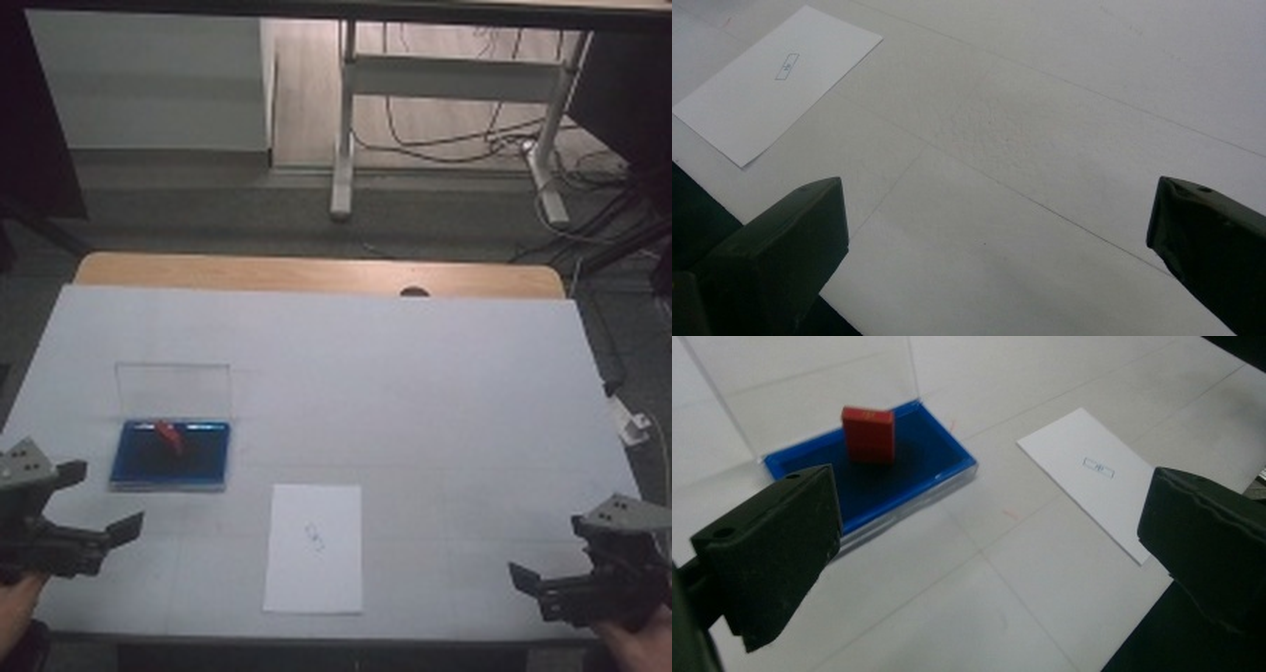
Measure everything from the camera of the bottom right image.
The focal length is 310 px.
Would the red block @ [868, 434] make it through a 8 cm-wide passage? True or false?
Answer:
true
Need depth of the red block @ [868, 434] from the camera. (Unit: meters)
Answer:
Estimated at 0.204 m.
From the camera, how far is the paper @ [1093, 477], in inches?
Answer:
11.1 in or so.
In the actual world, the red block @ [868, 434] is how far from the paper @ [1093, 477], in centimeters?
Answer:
19.9 cm
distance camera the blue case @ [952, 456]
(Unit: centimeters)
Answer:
About 24.5 cm from the camera.
